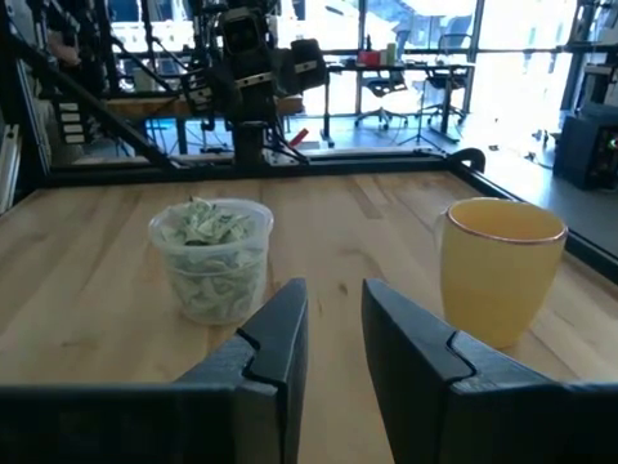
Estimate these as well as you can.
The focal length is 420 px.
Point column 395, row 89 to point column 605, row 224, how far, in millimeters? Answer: It comes to 2474 mm.
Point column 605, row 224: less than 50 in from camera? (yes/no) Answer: No.
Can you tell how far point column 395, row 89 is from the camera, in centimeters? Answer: Around 437.2 cm.
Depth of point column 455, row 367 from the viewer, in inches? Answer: The camera is 2.5 in from point column 455, row 367.
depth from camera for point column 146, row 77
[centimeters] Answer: 181.7 cm or so.
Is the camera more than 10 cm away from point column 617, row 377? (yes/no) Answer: Yes.
